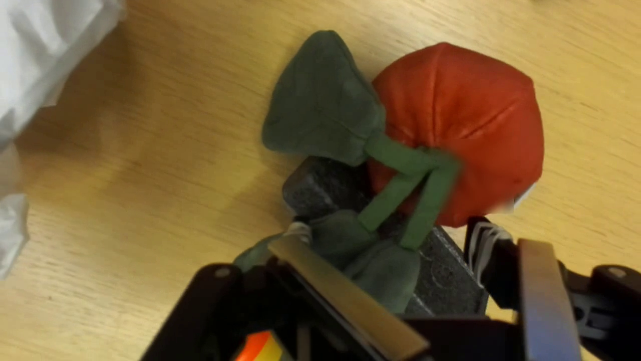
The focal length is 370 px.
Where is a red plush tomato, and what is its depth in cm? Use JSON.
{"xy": [465, 110], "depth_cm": 13.3}
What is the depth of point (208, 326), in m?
0.09
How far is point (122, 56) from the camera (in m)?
0.20
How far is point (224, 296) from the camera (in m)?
0.10
